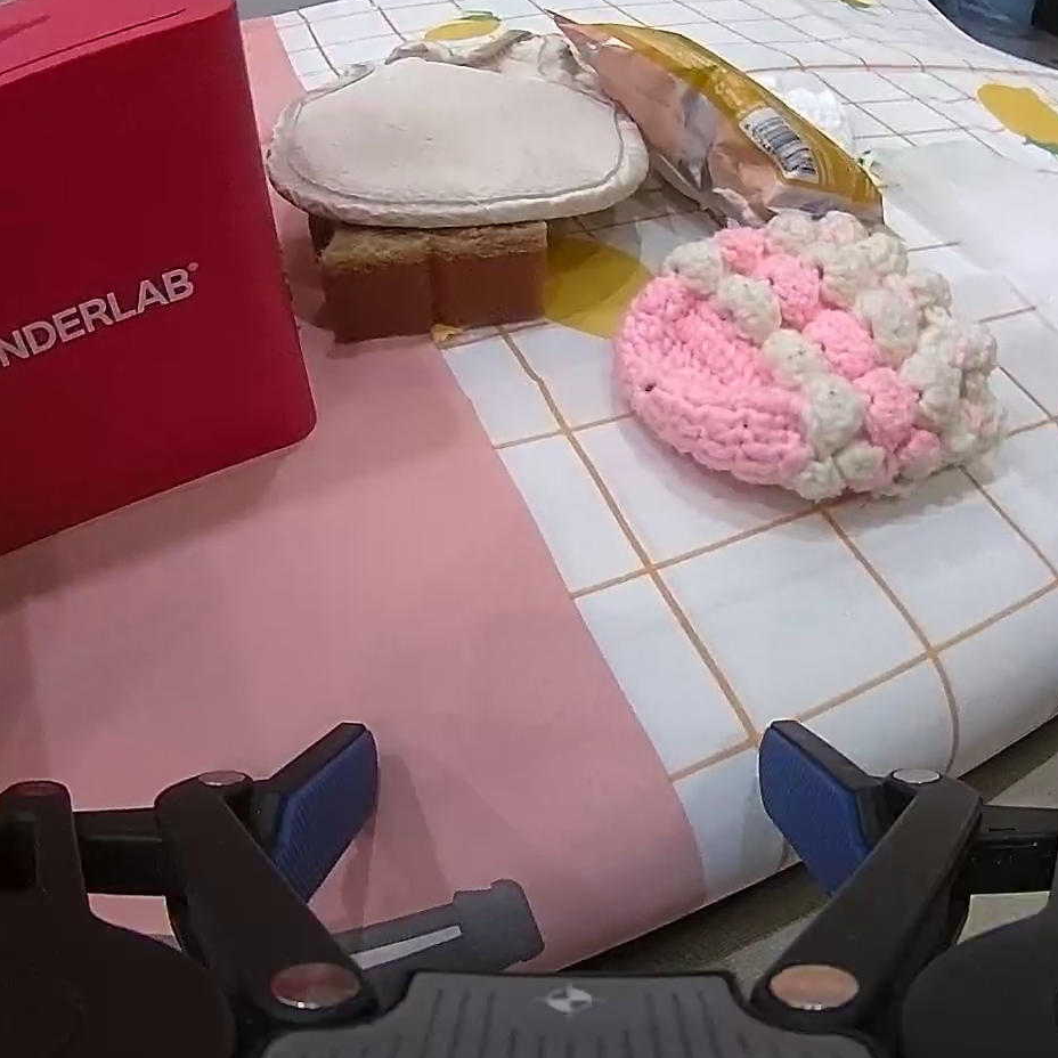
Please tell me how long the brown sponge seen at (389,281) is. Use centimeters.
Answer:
That's around 6.5 cm.
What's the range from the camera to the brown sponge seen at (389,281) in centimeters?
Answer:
23.4 cm from the camera.
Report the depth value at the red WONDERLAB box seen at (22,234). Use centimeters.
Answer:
It's about 14.3 cm away.
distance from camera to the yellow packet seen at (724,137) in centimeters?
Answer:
The yellow packet seen at (724,137) sits about 26.0 cm away.
